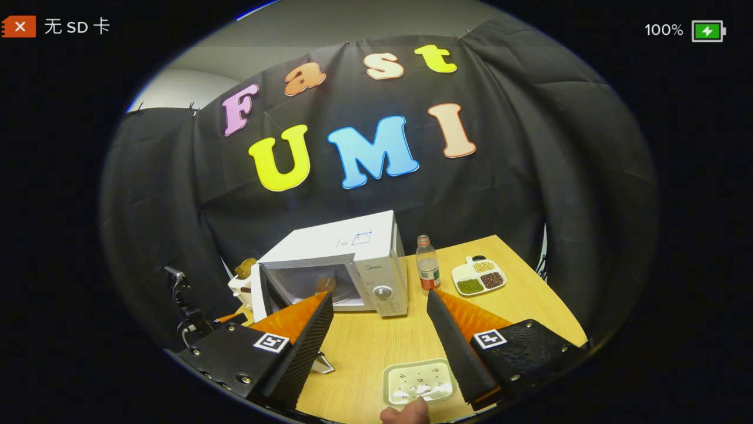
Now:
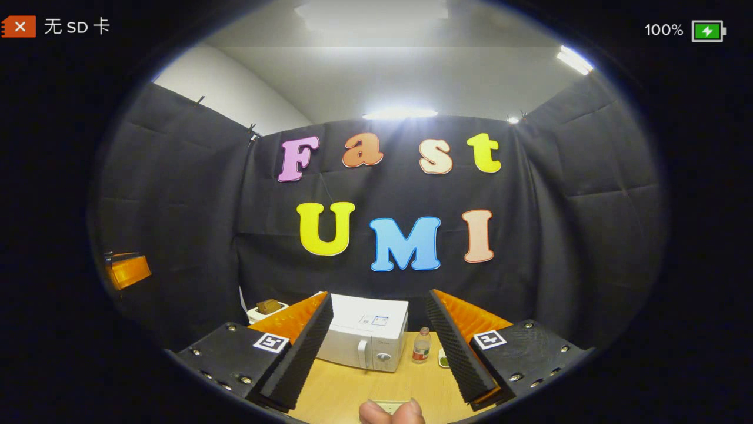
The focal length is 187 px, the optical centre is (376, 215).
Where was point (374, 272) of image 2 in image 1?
[348, 191]
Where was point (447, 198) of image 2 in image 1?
[406, 98]
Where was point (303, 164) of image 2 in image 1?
[246, 110]
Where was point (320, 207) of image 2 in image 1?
[271, 141]
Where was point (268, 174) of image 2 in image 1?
[214, 134]
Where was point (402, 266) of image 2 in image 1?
[377, 175]
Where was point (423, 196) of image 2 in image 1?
[380, 100]
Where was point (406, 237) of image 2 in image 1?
[371, 141]
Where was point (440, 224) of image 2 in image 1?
[406, 121]
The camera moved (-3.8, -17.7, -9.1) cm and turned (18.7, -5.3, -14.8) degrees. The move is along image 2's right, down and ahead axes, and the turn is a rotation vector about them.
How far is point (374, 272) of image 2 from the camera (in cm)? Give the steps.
Same point in image 1: (348, 191)
Lens distortion: too large to triangulate
Estimated depth ≈ 81.8 cm
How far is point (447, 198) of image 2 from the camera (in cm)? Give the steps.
Same point in image 1: (406, 98)
Lens distortion: too large to triangulate
Estimated depth ≈ 82.0 cm
